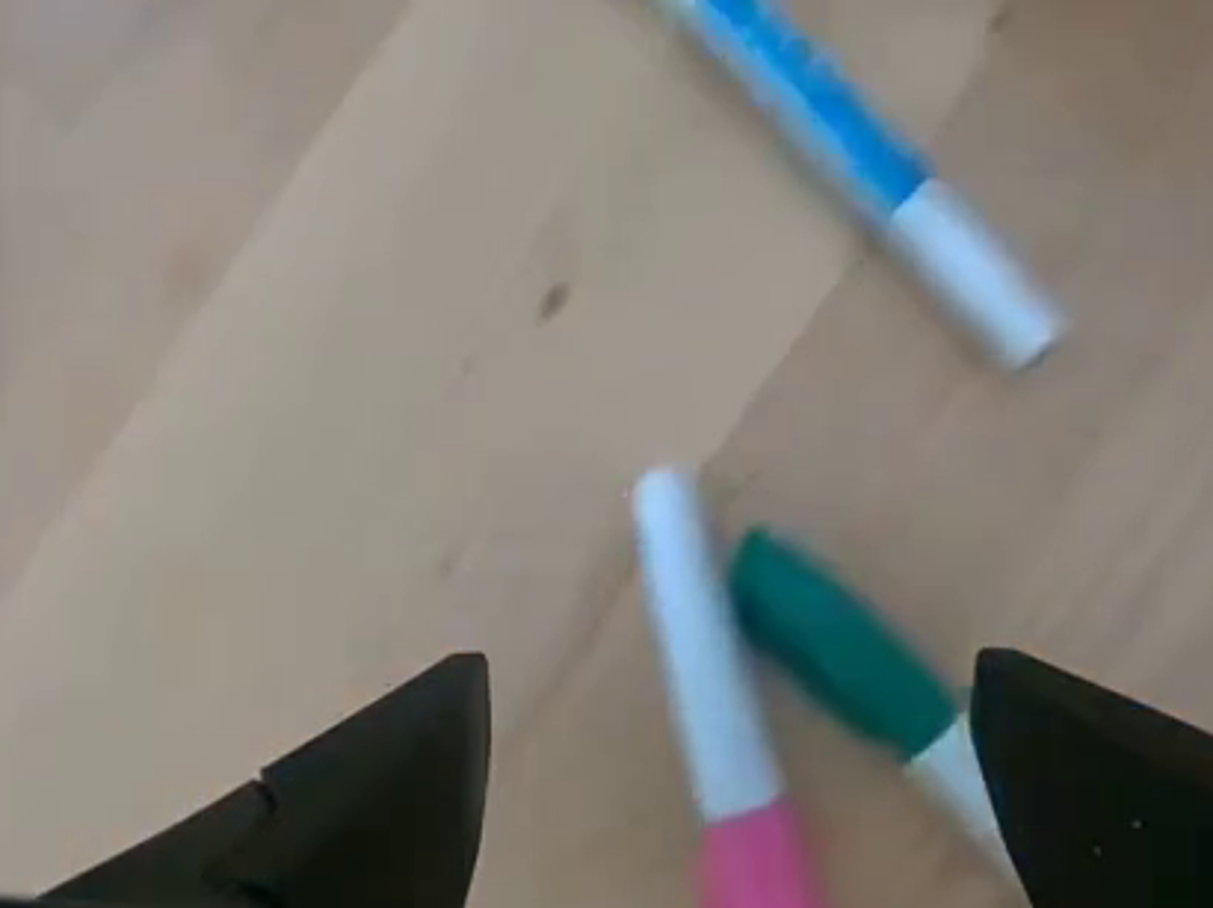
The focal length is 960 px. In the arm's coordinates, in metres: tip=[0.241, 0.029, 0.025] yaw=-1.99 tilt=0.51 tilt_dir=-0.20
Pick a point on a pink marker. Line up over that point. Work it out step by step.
Pink marker: pixel (761, 903)
Where the gripper would land: (730, 681)
Error right in the image ≈ 0.004 m
Error up in the image ≈ -0.031 m
Image right, in the arm's axes = (cos(yaw), sin(yaw)) = (cos(-1.99), sin(-1.99)) = (-0.407, -0.913)
Image up, in the arm's axes = (-sin(yaw), cos(yaw)) = (0.913, -0.407)
Move = error right * image right + error up * image up = 0.004 * (-0.407, -0.913) + (-0.031) * (0.913, -0.407) = (-0.030, 0.009) m
Goal = tip + move = (0.241, 0.029) + (-0.030, 0.009) = (0.211, 0.038) m
Length of the move = sqrt((-0.030)^2 + 0.009^2) = 0.031 m
Lined up before the move (within 0.02 m)? 0.031 >= 0.02, so no
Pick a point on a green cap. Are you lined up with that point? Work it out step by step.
Green cap: pixel (815, 628)
Where the gripper would land: (730, 681)
Error right in the image ≈ 0.012 m
Error up in the image ≈ 0.008 m
Image right, in the arm's axes = (cos(yaw), sin(yaw)) = (cos(-1.99), sin(-1.99)) = (-0.407, -0.913)
Image up, in the arm's axes = (-sin(yaw), cos(yaw)) = (0.913, -0.407)
Move = error right * image right + error up * image up = 0.012 * (-0.407, -0.913) + 0.008 * (0.913, -0.407) = (0.002, -0.014) m
Goal = tip + move = (0.241, 0.029) + (0.002, -0.014) = (0.243, 0.015) m
Length of the move = sqrt(0.002^2 + (-0.014)^2) = 0.014 m
Lined up (within 0.02 m)? 0.014 < 0.02, so yes
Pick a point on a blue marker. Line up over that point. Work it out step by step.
Blue marker: pixel (933, 229)
Where the gripper would land: (730, 681)
Error right in the image ≈ 0.031 m
Error up in the image ≈ 0.065 m
Image right, in the arm's axes = (cos(yaw), sin(yaw)) = (cos(-1.99), sin(-1.99)) = (-0.407, -0.913)
Image up, in the arm's axes = (-sin(yaw), cos(yaw)) = (0.913, -0.407)
Move = error right * image right + error up * image up = 0.031 * (-0.407, -0.913) + 0.065 * (0.913, -0.407) = (0.047, -0.055) m
Goal = tip + move = (0.241, 0.029) + (0.047, -0.055) = (0.288, -0.026) m
Length of the move = sqrt(0.047^2 + (-0.055)^2) = 0.072 m
Lined up before the move (within 0.02 m)? 0.072 >= 0.02, so no
